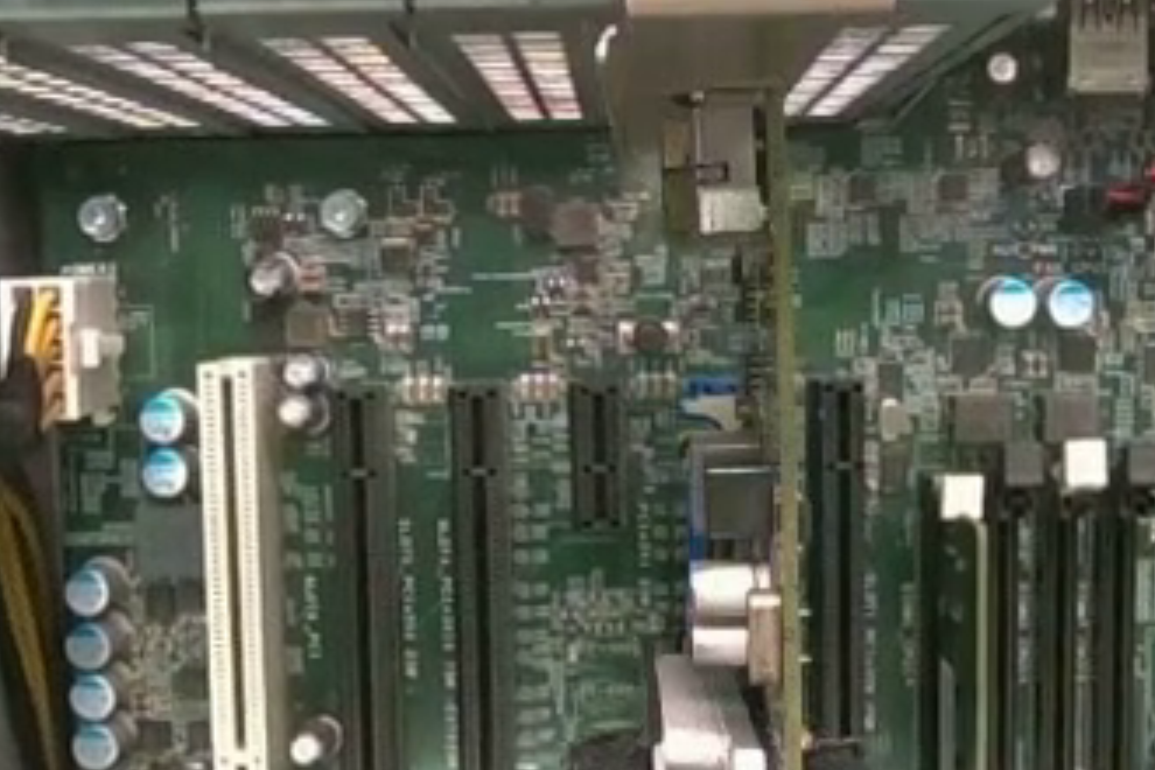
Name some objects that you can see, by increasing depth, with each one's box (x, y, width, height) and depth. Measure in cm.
1. black PCIe slot: [567, 382, 59, 150]; 23.1 cm
2. black PCIe slot: [805, 378, 59, 360]; 23.2 cm
3. blue silver capacitor: [1040, 276, 59, 56]; 23.2 cm
4. blue silver capacitor: [136, 388, 64, 60]; 23.2 cm
5. blue silver capacitor: [140, 448, 56, 52]; 23.3 cm
6. blue silver capacitor: [63, 556, 70, 64]; 23.4 cm

